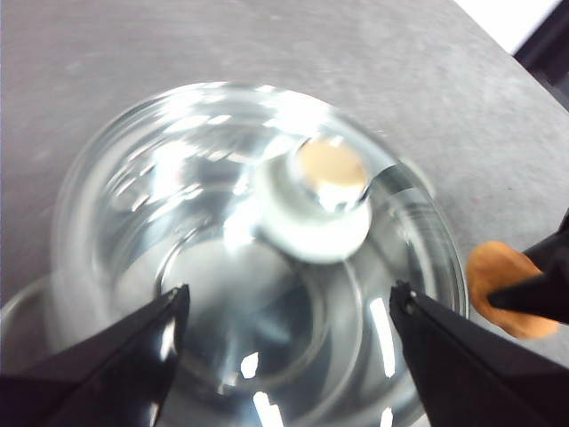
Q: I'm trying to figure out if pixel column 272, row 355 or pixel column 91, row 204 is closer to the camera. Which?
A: Pixel column 91, row 204
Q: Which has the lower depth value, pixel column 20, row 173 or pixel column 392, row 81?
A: Pixel column 20, row 173
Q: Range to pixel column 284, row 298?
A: 34.7 cm
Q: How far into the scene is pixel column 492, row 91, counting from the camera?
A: 75.8 cm
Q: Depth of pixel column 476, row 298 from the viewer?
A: 28.0 cm
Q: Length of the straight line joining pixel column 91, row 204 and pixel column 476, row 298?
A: 25.0 cm
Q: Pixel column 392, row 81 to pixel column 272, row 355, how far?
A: 49.9 cm
